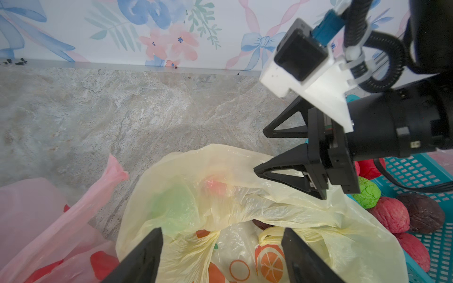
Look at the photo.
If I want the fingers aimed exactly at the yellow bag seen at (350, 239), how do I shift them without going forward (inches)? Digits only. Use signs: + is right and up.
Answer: [7.2, -5.1]
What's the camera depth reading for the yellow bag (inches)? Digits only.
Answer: 9.0
